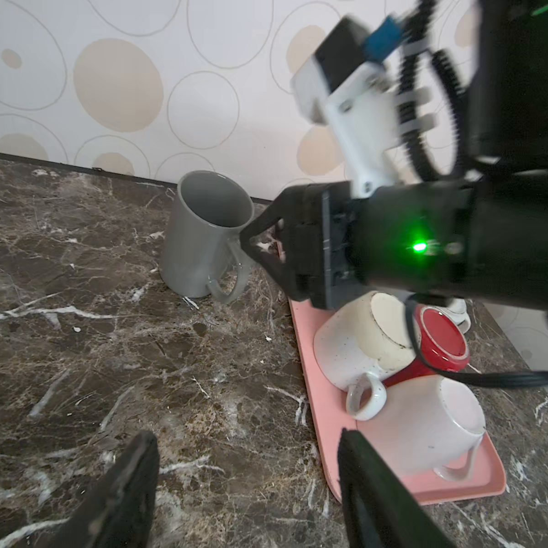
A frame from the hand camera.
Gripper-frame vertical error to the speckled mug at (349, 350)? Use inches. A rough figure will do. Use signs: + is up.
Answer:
-5
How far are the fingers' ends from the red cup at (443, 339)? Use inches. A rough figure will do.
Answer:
14
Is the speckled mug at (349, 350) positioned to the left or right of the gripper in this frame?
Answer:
right
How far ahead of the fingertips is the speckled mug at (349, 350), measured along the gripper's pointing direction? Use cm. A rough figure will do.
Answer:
20
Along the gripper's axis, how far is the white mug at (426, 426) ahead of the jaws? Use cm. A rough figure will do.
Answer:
13
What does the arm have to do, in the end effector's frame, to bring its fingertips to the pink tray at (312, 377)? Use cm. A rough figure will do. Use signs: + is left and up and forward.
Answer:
-8, -18, 21
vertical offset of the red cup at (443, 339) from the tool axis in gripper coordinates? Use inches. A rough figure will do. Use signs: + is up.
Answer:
-6
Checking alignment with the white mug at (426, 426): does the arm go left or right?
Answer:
right
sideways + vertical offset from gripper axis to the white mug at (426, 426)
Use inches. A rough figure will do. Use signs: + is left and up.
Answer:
-7, -6
